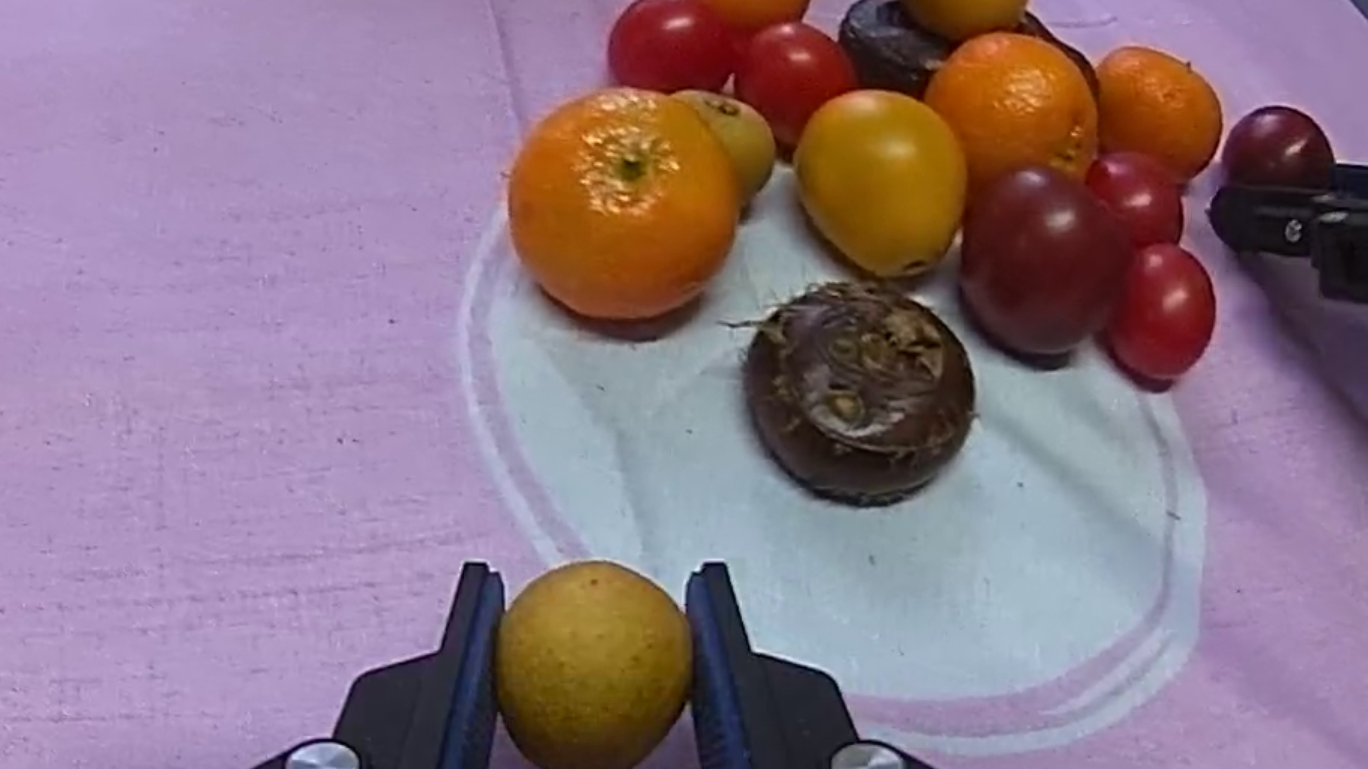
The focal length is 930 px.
[request] Sweeping a sheet leftward across the whole view, which ends up covered last: the stray yellow fruit near (590, 642) or the brown rough fruit near (858, 385)?
[reply] the stray yellow fruit
[request] Stretching a string straight from the camera to each, which of the brown rough fruit near (858, 385) or the stray yellow fruit near (590, 642) needs more string?
[reply] the brown rough fruit
[request] Which way, rightward or leftward in the camera's view, must the stray yellow fruit near (590, 642) be slid to knock into the brown rough fruit near (858, 385)?
[reply] rightward
[request] Pulled directly away from the camera, would the brown rough fruit near (858, 385) lead the way ahead of the stray yellow fruit near (590, 642)?
[reply] yes
